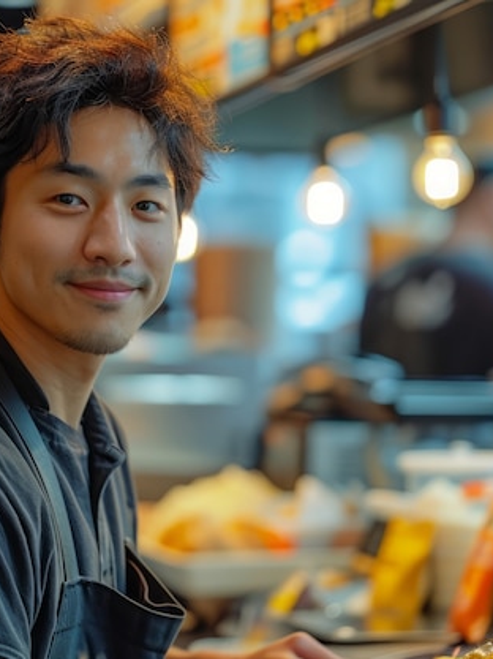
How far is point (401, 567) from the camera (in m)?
2.979
